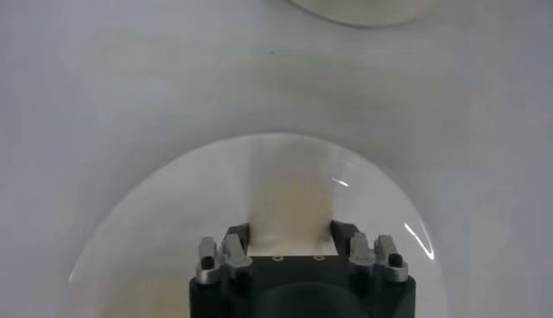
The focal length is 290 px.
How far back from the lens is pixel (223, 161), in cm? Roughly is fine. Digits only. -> 22
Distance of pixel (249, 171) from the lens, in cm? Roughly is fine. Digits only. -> 23
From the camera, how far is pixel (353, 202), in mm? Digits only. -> 258
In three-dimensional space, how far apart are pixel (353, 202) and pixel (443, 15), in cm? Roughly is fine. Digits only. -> 23
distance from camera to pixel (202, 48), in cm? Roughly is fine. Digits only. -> 24
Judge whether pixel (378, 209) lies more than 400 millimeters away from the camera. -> no
